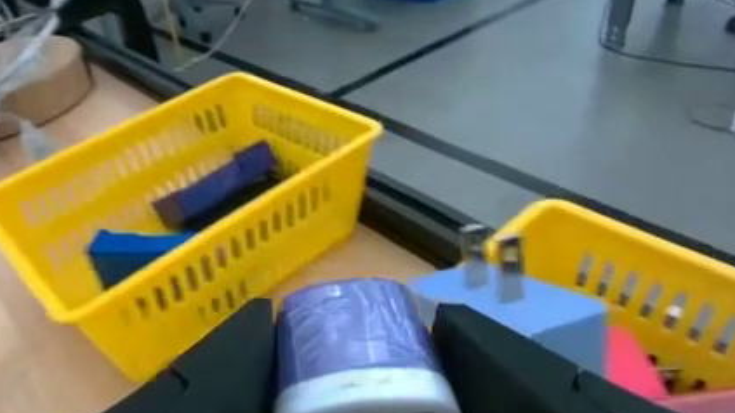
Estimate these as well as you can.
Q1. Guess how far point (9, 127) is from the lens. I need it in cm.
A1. 38.2 cm

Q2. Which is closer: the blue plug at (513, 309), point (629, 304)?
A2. The blue plug at (513, 309)

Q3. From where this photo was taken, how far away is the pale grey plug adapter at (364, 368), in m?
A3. 0.079 m

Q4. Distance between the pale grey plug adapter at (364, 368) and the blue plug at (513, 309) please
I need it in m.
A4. 0.064 m

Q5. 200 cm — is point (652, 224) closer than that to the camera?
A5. Yes

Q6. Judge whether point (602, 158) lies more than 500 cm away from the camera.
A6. No

